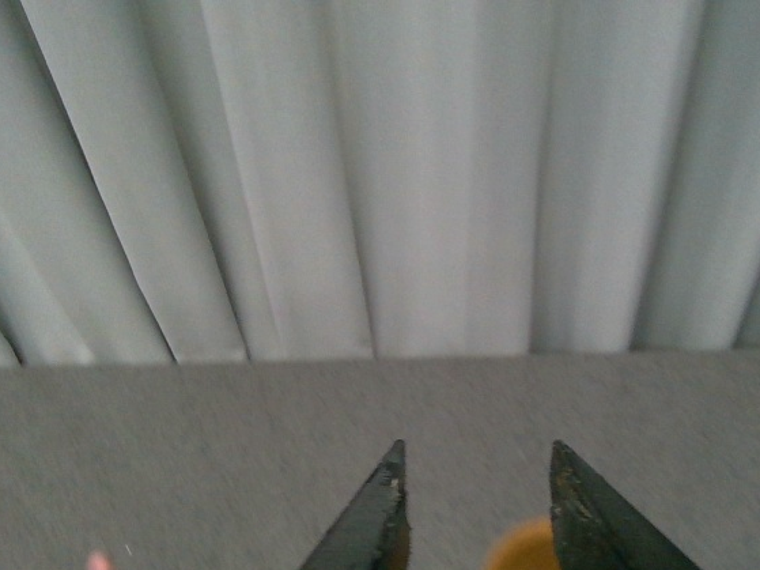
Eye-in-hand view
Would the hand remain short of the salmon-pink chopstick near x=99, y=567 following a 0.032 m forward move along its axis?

Yes.

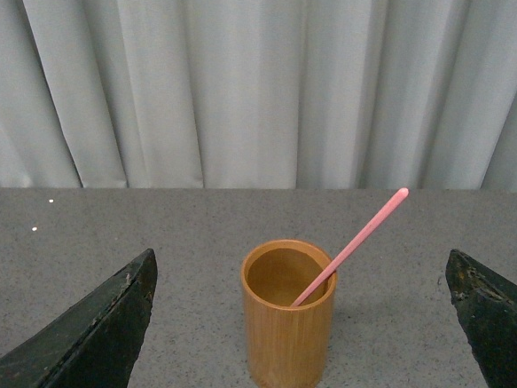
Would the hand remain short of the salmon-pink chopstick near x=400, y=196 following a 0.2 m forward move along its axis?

No.

